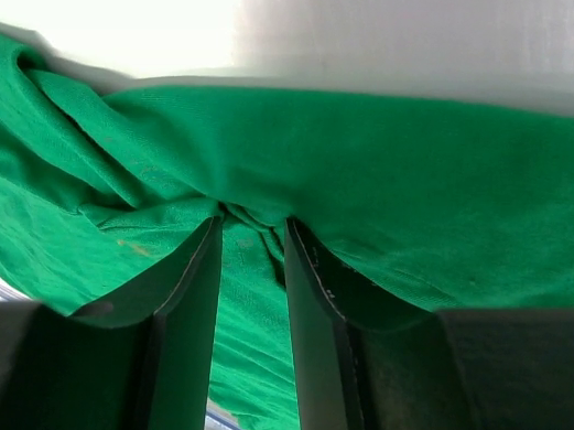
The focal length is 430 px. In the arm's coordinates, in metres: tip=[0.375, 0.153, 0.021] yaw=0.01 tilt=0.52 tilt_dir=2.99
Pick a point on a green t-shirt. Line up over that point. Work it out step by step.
Green t-shirt: at (463, 204)
Going straight down, the gripper lands at: (253, 223)
Error right in the image ≈ 0.058 m
Error up in the image ≈ 0.036 m
Image right, in the arm's axes = (cos(yaw), sin(yaw)) = (cos(0.01), sin(0.01)) = (1.000, 0.010)
Image up, in the arm's axes = (-sin(yaw), cos(yaw)) = (-0.010, 1.000)
Move = error right · image right + error up · image up = 0.058 · (1.000, 0.010) + 0.036 · (-0.010, 1.000) = (0.058, 0.037) m
New position = tip + move = (0.375, 0.153) + (0.058, 0.037) = (0.433, 0.190) m
Length of the move = √(0.058² + 0.037²) = 0.069 m
Lined up before the move (within 0.02 m)? 0.069 ≥ 0.02, so no
